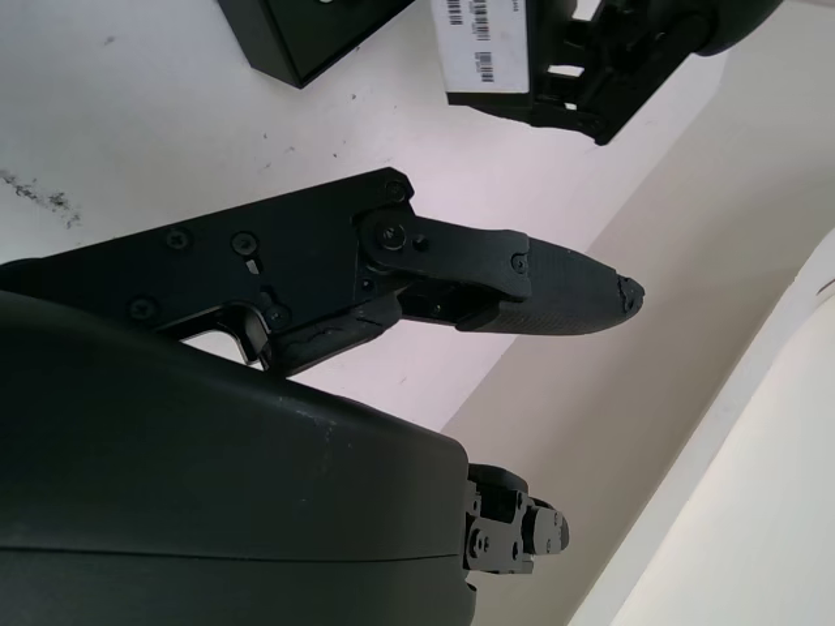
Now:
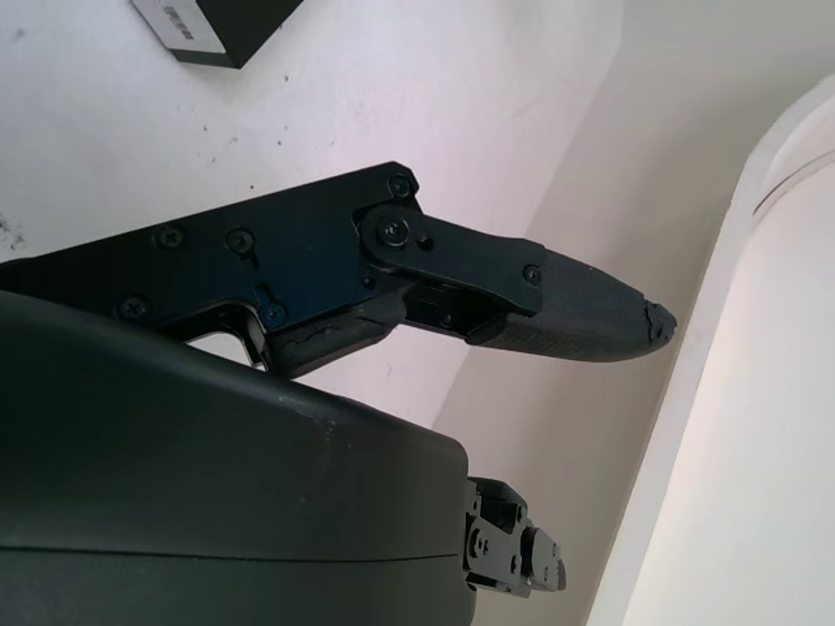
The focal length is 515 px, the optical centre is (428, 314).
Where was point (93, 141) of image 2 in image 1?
[157, 137]
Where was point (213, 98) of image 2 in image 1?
[278, 109]
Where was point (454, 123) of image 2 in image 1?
[518, 154]
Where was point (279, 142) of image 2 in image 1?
[335, 155]
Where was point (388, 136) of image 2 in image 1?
[446, 160]
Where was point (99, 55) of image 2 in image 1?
[178, 60]
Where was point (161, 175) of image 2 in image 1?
[215, 174]
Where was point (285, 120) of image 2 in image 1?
[344, 136]
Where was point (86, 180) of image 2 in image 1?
[145, 172]
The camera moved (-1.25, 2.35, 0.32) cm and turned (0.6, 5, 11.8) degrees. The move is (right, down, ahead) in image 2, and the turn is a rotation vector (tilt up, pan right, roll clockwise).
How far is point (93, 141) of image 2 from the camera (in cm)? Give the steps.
Match in image 1: (157, 137)
Lens distortion: small
With the camera's turn undone = (157, 137) rotated by (-0.6, -5, -11.8) degrees = (66, 200)
Shift in y = 200 - 141 = 59 px
Pixels from centre = 200 - 314 = -114 px
Depth = (focal length * move down - pixels from centre * move ahead) / shift = (515 * 2.35 - (-114) * 0.32) / 59 = (1210.25 - (-36.48)) / 59 = 1246.73 / 59 = 21.1 cm
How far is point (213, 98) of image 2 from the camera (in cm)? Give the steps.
Match in image 1: (278, 109)
Lens distortion: small
With the camera's turn undone = (278, 109) rotated by (-0.6, -5, -11.8) degrees = (189, 149)
Shift in y = 149 - 98 = 51 px
Pixels from centre = 149 - 314 = -165 px
Depth = (focal length * move down - pixels from centre * move ahead) / shift = (515 * 2.35 - (-165) * 0.32) / 51 = (1210.25 - (-52.8)) / 51 = 1263.05 / 51 = 24.8 cm
